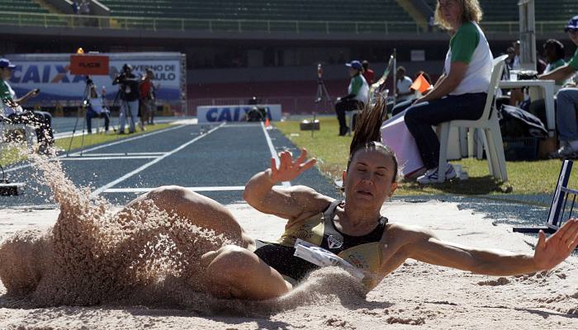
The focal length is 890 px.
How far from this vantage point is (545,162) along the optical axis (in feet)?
35.8

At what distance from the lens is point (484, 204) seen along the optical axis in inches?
280

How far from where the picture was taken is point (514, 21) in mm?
46781

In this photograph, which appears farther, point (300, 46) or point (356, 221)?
point (300, 46)

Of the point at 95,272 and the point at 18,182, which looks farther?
the point at 18,182

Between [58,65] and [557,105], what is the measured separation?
3276 centimetres

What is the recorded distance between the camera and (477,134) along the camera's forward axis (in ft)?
39.9

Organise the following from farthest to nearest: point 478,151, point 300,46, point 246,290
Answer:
point 300,46, point 478,151, point 246,290

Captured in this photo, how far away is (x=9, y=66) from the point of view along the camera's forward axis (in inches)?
543

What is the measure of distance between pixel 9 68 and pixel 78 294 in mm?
10982

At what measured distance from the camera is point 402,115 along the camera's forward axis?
29.1 feet

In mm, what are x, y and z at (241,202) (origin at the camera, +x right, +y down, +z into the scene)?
(-406, 321, 7562)

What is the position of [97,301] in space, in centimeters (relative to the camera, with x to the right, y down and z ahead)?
(-75, 54, 348)

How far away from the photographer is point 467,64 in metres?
8.14

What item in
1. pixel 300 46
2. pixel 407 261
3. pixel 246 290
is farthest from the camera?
pixel 300 46

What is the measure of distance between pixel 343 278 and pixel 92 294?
39.1 inches

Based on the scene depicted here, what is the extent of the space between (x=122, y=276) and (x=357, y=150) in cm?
108

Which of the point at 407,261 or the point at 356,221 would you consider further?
the point at 407,261

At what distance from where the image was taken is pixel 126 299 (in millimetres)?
3508

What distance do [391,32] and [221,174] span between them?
36.8m

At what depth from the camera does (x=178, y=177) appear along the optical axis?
401 inches

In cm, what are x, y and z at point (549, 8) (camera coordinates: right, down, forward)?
(1414, -849, 4803)

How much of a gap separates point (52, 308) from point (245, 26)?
43407 mm
